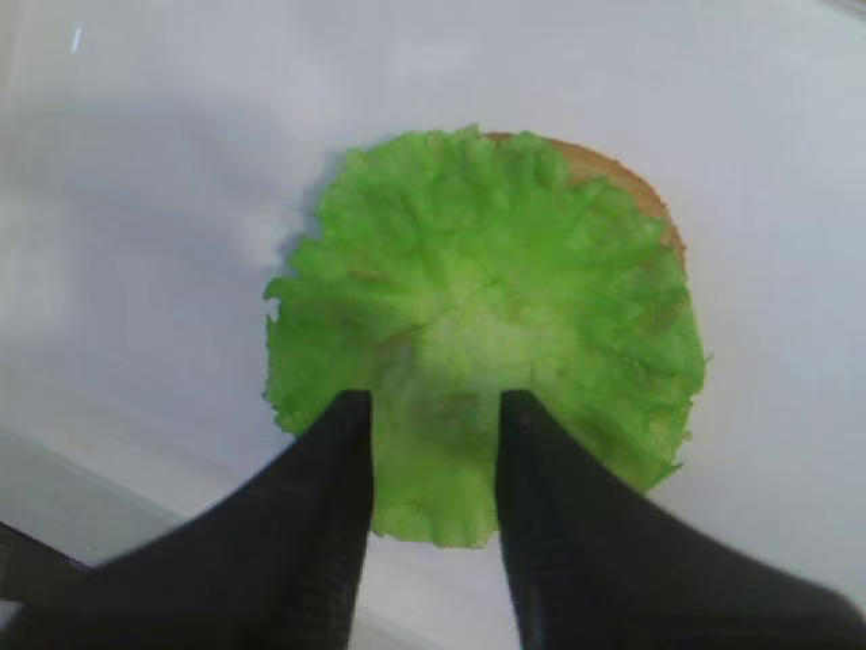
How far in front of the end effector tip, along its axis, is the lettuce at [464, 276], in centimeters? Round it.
6 cm.
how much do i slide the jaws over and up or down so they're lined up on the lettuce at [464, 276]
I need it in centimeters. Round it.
1 cm right, 1 cm up.
